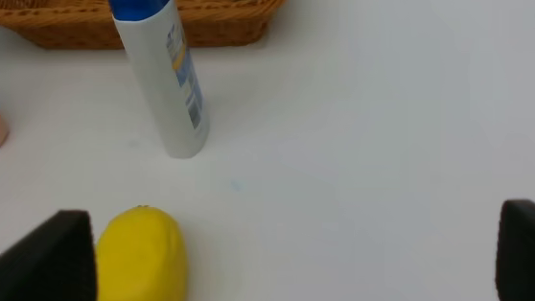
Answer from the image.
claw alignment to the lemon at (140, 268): 0.086 m left, then 0.162 m down
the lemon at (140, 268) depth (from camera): 0.353 m
